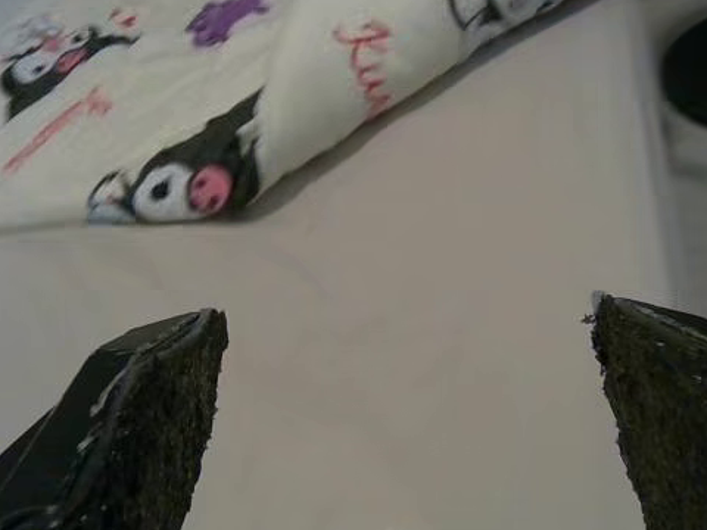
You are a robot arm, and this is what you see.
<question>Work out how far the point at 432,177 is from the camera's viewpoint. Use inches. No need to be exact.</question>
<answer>20 in, roughly.</answer>
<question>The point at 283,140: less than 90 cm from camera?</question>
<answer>Yes.</answer>
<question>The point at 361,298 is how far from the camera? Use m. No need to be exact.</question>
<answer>The point at 361,298 sits about 0.46 m away.</answer>
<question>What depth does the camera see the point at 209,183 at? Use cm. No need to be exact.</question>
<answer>Looks like 55 cm.</answer>
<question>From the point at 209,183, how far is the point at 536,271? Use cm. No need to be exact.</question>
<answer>My estimate is 30 cm.</answer>
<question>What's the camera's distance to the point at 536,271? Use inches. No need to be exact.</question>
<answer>It's 17 in away.</answer>
